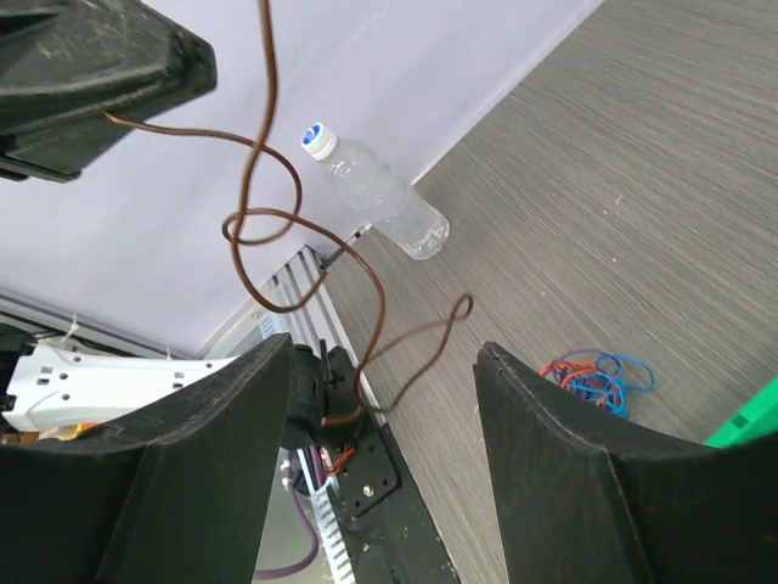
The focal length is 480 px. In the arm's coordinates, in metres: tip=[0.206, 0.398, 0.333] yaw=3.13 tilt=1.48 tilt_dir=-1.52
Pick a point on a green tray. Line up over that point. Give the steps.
Green tray: pixel (755, 420)
Spot straight below the gripper: (623, 499)
Gap right in the picture ≈ 0.097 m
Gap up in the picture ≈ 0.021 m
Picture right, in the arm's axes = (cos(yaw), sin(yaw)) = (cos(3.13), sin(3.13)) = (-1.000, 0.012)
Picture up, in the arm's axes = (-sin(yaw), cos(yaw)) = (-0.012, -1.000)
Move = gap right × picture right + gap up × picture up = 0.097 × (-1.000, 0.012) + 0.021 × (-0.012, -1.000) = (-0.097, -0.020) m
Target = tip + move = (0.206, 0.398) + (-0.097, -0.020) = (0.109, 0.378) m
Distance to move = √((-0.097)² + (-0.020)²) = 0.099 m
Lined up before moving (within 0.02 m)? 0.099 ≥ 0.02, so no
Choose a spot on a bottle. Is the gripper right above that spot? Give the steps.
Bottle: pixel (382, 197)
Spot straight below the gripper: (623, 499)
Gap right in the picture ≈ -0.142 m
Gap up in the picture ≈ 0.295 m
Picture right, in the arm's axes = (cos(yaw), sin(yaw)) = (cos(3.13), sin(3.13)) = (-1.000, 0.012)
Picture up, in the arm's axes = (-sin(yaw), cos(yaw)) = (-0.012, -1.000)
Move = gap right × picture right + gap up × picture up = -0.142 × (-1.000, 0.012) + 0.295 × (-0.012, -1.000) = (0.138, -0.297) m
Target = tip + move = (0.206, 0.398) + (0.138, -0.297) = (0.344, 0.101) m
Distance to move = √(0.138² + (-0.297)²) = 0.327 m
Lined up (within 0.02 m)? 0.327 ≥ 0.02, so no
